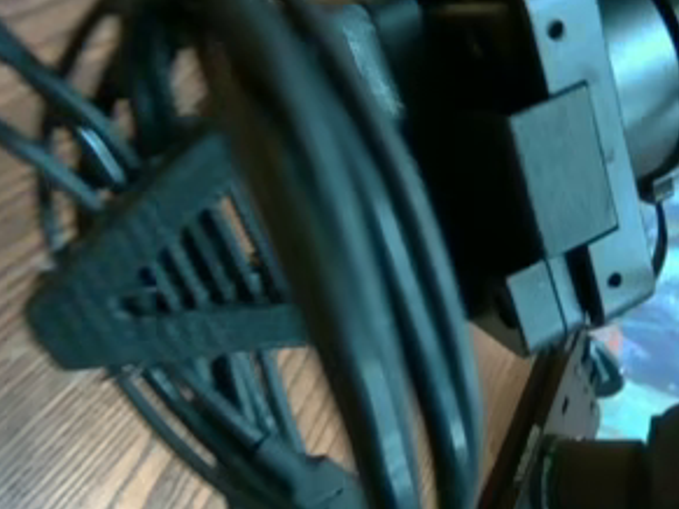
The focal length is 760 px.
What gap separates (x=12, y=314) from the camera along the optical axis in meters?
0.248

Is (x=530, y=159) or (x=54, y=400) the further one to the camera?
(x=54, y=400)

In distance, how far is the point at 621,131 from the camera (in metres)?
0.124

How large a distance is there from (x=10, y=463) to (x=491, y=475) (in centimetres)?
30.0

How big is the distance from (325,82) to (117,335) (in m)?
0.079

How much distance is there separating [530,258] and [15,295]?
17.8cm

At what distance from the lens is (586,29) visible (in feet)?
0.389

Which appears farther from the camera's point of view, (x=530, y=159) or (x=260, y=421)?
(x=260, y=421)

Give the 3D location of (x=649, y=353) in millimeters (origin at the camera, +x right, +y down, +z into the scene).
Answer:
(460, 146, 1064)

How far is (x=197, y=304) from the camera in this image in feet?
0.474

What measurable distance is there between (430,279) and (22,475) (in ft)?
0.672

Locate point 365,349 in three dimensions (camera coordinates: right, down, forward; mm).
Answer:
(3, 9, 73)

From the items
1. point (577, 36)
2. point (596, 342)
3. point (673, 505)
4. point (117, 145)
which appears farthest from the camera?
point (596, 342)

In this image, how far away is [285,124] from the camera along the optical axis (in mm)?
78

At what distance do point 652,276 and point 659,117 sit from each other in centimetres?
3.9

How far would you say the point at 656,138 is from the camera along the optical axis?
0.156 meters

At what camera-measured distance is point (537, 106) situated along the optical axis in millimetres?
120

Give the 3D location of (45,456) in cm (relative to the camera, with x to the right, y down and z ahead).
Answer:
(-9.0, 6.3, 24.8)

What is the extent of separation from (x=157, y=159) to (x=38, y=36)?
15.6cm

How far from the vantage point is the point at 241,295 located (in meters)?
0.146

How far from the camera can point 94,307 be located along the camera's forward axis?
14.1 cm

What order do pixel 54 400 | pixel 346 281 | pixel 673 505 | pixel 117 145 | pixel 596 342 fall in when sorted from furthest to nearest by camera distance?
pixel 596 342, pixel 673 505, pixel 54 400, pixel 117 145, pixel 346 281

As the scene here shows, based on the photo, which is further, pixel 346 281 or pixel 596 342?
pixel 596 342
